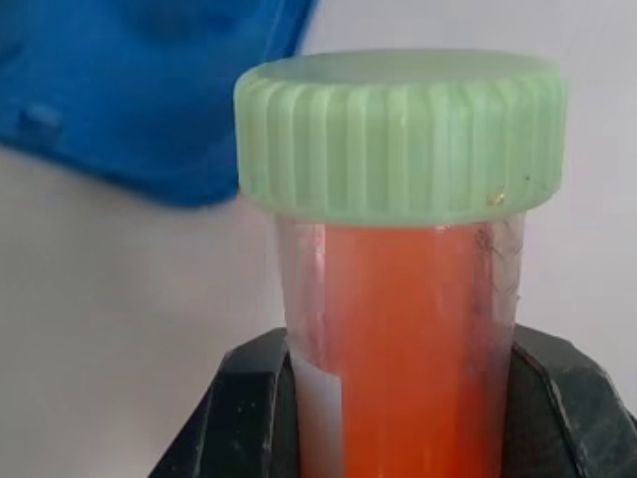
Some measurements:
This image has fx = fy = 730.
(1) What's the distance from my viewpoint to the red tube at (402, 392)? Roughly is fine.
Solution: Looks like 7 cm.
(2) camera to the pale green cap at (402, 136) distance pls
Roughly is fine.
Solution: Its depth is about 6 cm.
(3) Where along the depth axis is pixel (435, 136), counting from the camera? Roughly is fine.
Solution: 6 cm from the camera.
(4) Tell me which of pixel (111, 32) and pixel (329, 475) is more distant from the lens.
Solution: It's pixel (111, 32).
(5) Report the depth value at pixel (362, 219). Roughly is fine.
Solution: That's 7 cm.
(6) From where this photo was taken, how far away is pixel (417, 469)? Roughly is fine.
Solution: Maybe 7 cm.
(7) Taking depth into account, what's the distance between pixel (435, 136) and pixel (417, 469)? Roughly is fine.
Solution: Somewhere around 3 cm.
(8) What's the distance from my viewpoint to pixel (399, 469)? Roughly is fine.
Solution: That's 7 cm.
